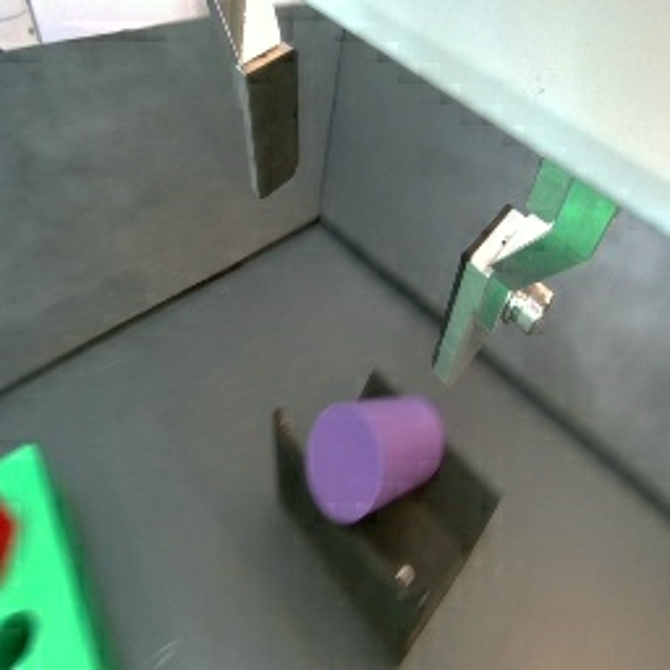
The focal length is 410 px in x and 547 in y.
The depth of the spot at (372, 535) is 29.0 centimeters.
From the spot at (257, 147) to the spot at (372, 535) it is 21.9 centimeters.
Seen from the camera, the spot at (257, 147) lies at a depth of 14.9 centimeters.
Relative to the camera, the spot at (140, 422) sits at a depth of 34.4 centimeters.
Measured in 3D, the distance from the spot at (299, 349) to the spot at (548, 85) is 34.6 centimeters.
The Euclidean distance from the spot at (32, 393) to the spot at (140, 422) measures 10.1 centimeters.
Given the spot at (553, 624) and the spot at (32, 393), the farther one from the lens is the spot at (32, 393).
